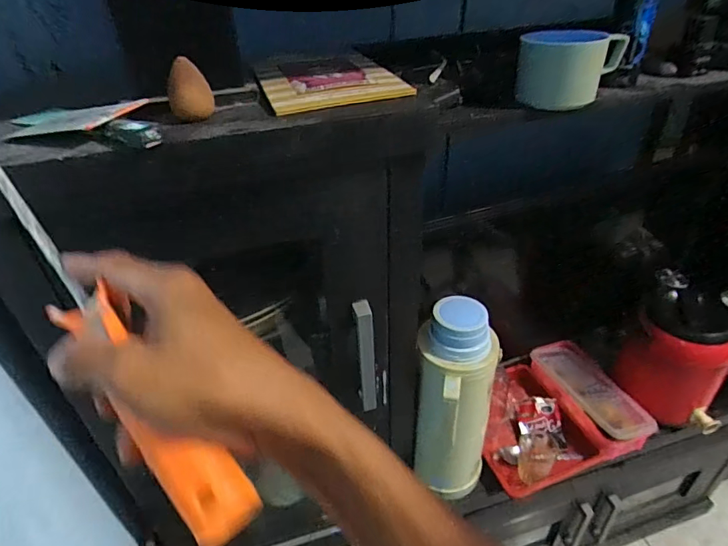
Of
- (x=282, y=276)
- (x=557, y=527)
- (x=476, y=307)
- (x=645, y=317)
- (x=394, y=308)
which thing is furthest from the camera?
(x=557, y=527)

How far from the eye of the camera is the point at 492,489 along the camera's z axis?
0.849m

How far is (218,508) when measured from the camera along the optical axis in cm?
18.1

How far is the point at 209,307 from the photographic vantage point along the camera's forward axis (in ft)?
0.704

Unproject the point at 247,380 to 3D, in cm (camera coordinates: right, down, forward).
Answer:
(-4.9, 4.5, 19.1)

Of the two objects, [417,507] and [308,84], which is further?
[308,84]

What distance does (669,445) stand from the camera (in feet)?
3.458

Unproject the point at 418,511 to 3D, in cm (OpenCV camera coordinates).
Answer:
(2.4, 10.5, 20.1)

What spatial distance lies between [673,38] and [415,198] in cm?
46.4

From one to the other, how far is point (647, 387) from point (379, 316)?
0.782m

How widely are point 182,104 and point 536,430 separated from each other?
33.53 inches

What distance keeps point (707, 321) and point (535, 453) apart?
434mm

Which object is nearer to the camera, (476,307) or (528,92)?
(528,92)

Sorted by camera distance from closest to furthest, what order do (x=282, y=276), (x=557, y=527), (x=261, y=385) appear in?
1. (x=261, y=385)
2. (x=282, y=276)
3. (x=557, y=527)

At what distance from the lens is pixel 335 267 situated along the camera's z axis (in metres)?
0.543

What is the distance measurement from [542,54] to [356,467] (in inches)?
20.82

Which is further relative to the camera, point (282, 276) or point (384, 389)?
point (384, 389)

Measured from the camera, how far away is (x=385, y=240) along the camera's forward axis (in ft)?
1.764

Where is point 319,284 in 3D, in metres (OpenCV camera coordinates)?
(-0.054, 0.014, 0.545)

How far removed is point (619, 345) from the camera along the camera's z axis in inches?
42.21

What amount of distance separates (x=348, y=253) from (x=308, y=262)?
1.89 inches

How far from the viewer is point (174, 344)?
19.1 cm

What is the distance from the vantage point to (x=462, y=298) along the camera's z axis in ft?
2.224
